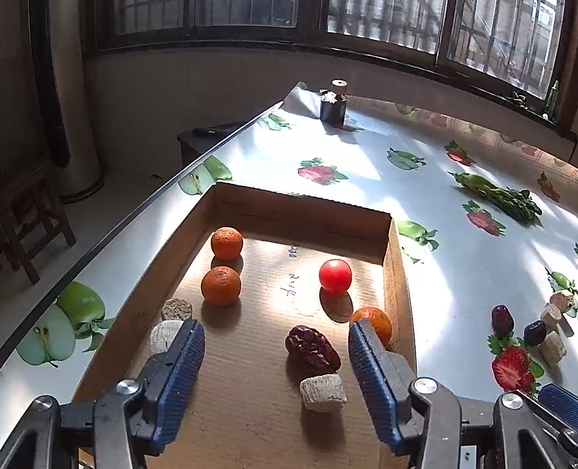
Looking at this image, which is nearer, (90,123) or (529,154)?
(529,154)

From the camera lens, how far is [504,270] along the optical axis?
326 millimetres

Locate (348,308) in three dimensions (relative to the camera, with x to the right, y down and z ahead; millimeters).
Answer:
(52, 64, 264)

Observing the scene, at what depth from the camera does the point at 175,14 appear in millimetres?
1356

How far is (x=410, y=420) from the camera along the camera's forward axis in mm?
62

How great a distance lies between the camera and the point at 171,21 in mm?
1385

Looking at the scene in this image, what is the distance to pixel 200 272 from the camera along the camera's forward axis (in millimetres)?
281

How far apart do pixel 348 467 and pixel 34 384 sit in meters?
0.238

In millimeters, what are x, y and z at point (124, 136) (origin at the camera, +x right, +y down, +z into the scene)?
(-1012, -620, 1666)

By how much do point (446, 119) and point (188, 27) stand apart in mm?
1388

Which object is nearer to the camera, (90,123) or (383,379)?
(383,379)

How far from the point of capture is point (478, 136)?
607 mm

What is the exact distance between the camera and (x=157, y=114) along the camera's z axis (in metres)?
1.528

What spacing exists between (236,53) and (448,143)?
106.9cm

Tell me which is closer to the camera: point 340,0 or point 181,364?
point 181,364

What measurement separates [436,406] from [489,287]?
1.014 feet

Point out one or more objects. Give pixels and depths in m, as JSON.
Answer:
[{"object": "cardboard box", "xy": [400, 308], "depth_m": 0.240}]

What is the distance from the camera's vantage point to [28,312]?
0.955 meters
